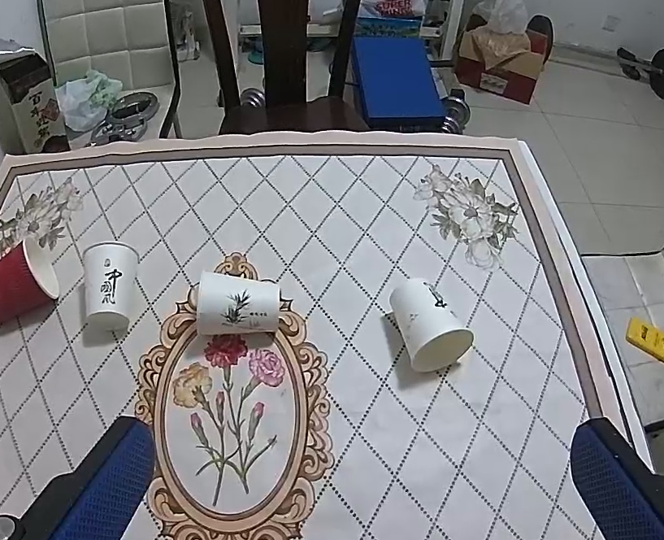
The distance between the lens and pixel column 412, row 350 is 50.9 cm.
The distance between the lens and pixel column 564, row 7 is 220.2 cm.
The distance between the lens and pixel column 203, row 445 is 47.8 cm.
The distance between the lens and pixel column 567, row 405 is 51.3 cm.
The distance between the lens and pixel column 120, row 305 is 52.5 cm.
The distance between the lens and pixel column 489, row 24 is 191.1 cm.
